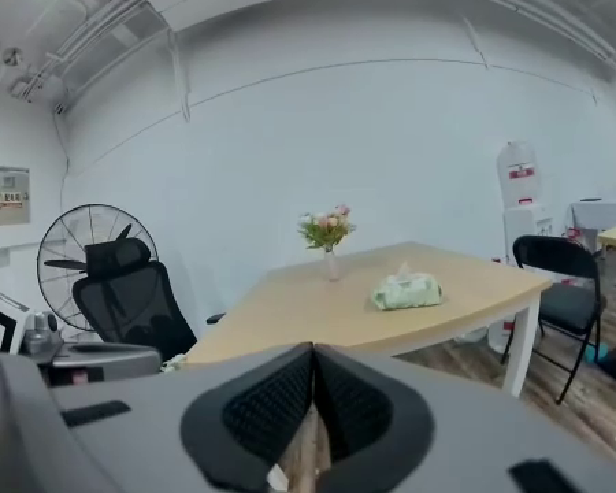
**Which is further off, point (323, 206) or the small pack located at (408, 293)? Tell me briefly.**
Point (323, 206), by depth.

**So which is further, point (434, 93) or point (352, 228)? Answer in a sentence.**
Point (434, 93) is the more distant one.

**Which is the closer of the two, point (489, 311) or point (247, 238)? Answer in a sentence.**
The nearer one is point (489, 311).

**does point (244, 121) exceed 7 feet in distance from the camera
Answer yes or no.**
no

